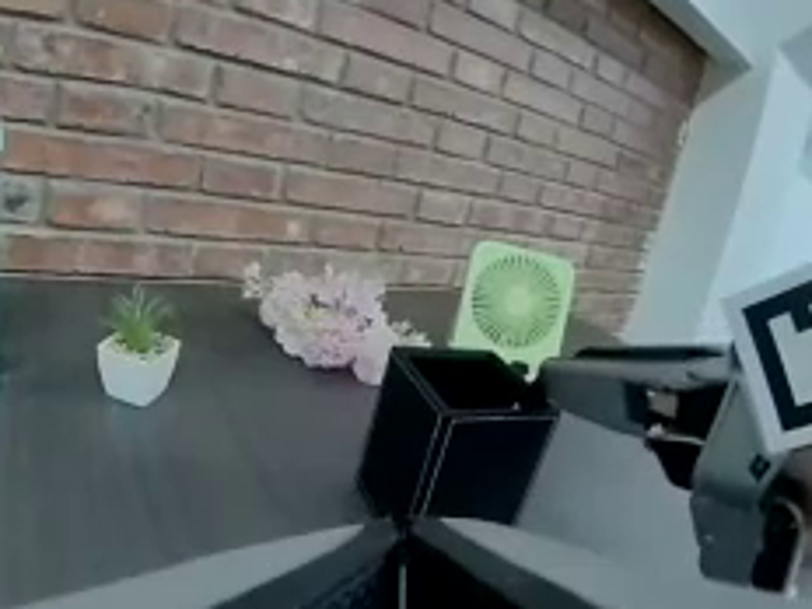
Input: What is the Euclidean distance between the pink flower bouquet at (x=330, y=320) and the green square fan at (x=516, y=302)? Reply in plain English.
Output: roughly 23.5 centimetres
